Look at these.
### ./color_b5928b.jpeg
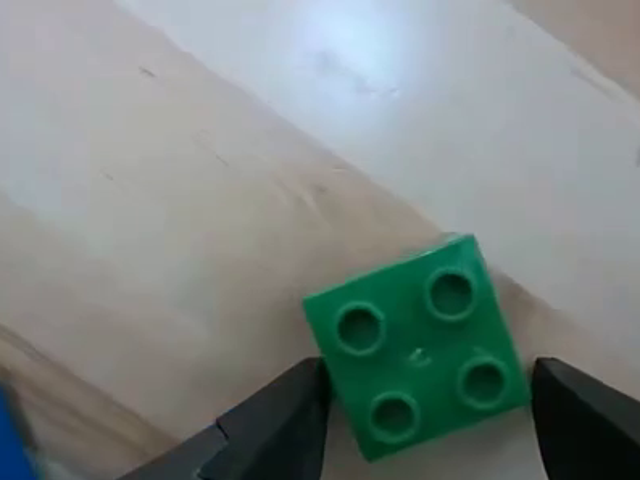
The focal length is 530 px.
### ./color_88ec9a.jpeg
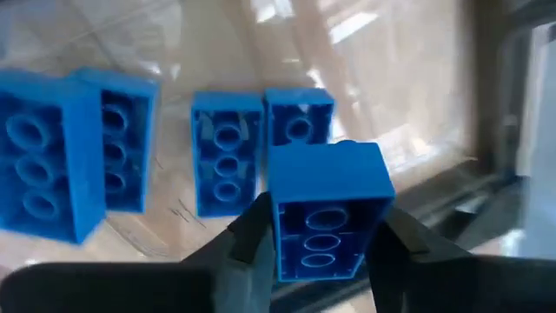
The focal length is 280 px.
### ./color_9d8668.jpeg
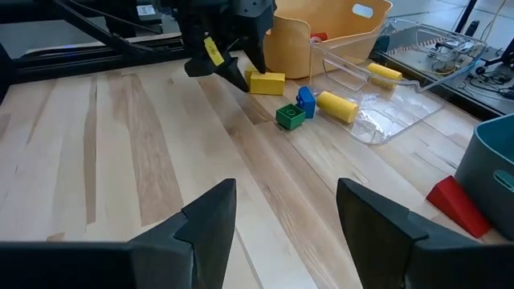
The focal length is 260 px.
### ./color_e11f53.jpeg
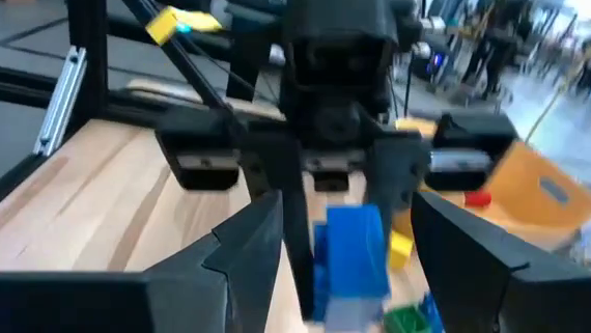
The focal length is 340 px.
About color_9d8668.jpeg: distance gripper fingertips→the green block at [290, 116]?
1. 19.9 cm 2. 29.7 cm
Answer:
2
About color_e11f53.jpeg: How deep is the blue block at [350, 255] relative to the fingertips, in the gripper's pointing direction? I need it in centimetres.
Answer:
0.7 cm
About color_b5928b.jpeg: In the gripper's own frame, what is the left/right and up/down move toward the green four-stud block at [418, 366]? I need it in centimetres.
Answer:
left: 0.3 cm, up: 0.9 cm
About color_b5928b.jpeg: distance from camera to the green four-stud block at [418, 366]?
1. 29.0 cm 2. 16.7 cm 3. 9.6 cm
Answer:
3
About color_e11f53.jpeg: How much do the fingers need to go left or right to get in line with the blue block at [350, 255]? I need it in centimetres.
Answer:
right: 0.3 cm
